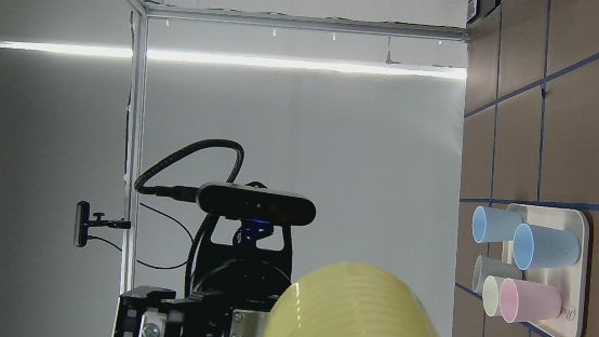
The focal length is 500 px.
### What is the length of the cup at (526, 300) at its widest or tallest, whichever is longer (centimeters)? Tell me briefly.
Approximately 9.8 centimetres.

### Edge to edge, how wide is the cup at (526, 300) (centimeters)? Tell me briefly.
Just about 6.3 centimetres.

